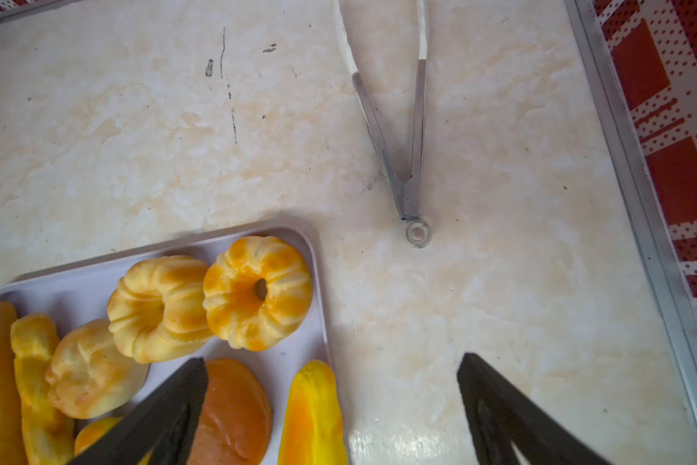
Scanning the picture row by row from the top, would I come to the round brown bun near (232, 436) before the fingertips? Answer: No
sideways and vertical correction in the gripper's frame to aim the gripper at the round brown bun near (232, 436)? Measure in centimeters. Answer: Left: 6.9 cm, down: 12.7 cm
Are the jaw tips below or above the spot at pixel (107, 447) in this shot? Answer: Above
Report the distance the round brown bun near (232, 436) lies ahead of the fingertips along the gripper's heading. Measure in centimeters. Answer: 4.5 cm
